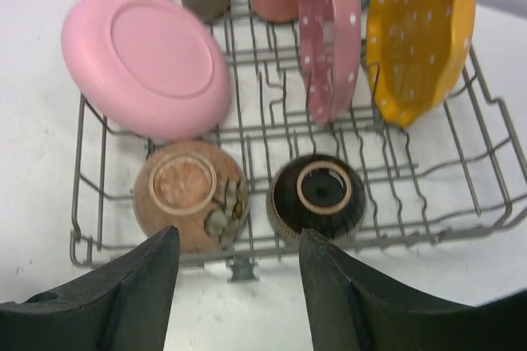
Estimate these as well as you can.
Distance from the claw tips to the scalloped orange-yellow dotted plate at x=421, y=29 is estimated at 0.324 m.
The terracotta bowl at x=189, y=183 appears at a camera distance of 0.340 m.
The axial distance from the jaws to the pink plate at x=141, y=49 is 0.272 m.
